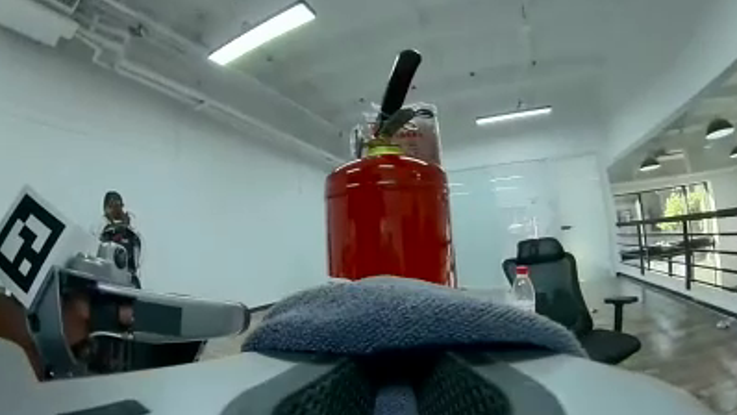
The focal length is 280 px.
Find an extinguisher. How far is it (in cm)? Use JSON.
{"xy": [391, 213], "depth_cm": 22.5}
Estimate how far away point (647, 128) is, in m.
2.977
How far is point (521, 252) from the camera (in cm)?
183.9
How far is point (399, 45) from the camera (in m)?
3.709
